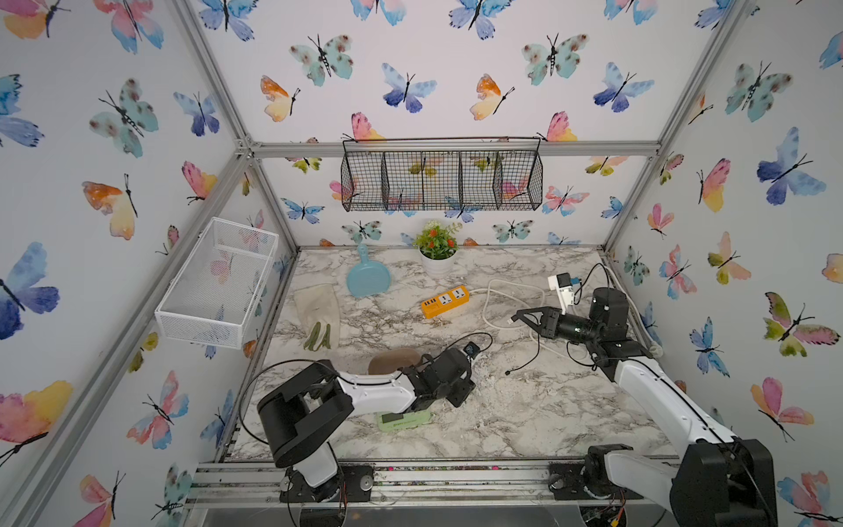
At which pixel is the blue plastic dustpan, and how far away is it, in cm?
(366, 278), 113.1 cm
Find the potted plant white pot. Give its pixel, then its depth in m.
(436, 268), 1.103 m
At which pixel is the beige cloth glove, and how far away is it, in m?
(315, 304), 1.064 m
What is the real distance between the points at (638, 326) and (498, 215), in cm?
58.2
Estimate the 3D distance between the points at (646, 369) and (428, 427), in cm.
51.9
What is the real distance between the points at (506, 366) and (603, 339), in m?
0.346
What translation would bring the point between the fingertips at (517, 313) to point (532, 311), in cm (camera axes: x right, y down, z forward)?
2.9, -0.8, -2.6
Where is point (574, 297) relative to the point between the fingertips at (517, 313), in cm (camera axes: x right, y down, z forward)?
11.1, -4.2, -5.4
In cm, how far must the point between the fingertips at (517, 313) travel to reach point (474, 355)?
14.3
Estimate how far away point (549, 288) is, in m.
0.742
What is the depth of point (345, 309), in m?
1.059
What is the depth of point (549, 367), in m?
0.942
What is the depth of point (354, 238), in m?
1.244
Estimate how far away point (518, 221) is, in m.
1.189
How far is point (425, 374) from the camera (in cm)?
69.8
